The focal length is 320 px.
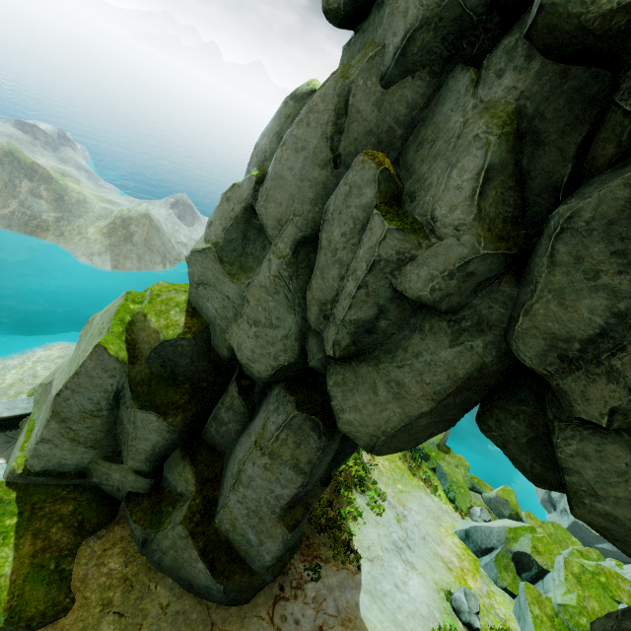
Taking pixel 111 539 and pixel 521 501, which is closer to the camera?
pixel 111 539

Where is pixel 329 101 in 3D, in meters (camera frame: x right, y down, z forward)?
(0.25, -3.70, 5.44)

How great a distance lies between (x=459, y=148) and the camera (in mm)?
4168

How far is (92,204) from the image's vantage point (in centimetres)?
3891

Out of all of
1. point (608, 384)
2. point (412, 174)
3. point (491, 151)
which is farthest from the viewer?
point (412, 174)

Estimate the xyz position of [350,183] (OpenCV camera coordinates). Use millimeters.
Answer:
(574, -2158, 5172)

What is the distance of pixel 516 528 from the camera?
51.8ft

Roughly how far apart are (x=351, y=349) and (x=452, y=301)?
199 cm

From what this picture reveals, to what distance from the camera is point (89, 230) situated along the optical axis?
122ft

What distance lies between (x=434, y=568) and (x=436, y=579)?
2.06 ft

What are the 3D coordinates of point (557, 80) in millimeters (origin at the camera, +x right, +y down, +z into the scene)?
(2699, -2622, 3518)

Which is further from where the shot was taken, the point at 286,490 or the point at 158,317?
the point at 158,317

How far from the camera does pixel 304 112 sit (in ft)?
18.6

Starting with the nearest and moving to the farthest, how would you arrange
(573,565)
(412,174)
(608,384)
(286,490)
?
(608,384) → (412,174) → (286,490) → (573,565)

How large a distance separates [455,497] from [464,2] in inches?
971

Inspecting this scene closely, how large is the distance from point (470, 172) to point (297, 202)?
3.22 meters

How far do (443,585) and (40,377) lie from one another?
27.5 meters

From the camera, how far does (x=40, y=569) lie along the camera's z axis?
827cm

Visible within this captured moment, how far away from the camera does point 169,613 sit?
880cm

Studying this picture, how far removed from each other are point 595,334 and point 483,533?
18155 millimetres

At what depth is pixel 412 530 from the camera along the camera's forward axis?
1529 centimetres

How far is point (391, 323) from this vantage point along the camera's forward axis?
211 inches
